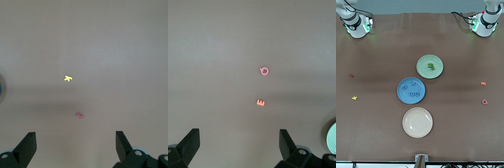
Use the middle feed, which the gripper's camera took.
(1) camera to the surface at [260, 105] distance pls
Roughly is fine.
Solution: Approximately 60 cm.
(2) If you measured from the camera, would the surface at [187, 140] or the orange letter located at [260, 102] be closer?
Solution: The surface at [187, 140] is nearer.
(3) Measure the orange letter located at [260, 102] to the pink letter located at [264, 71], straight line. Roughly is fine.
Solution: Around 14 cm, point to point.
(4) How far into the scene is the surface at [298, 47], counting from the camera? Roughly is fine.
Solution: 56 cm or so.
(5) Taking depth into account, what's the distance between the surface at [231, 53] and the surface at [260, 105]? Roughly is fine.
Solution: It comes to 26 cm.
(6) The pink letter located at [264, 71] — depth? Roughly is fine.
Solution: Estimated at 58 cm.
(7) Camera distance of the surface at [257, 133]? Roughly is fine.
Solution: I'd estimate 62 cm.
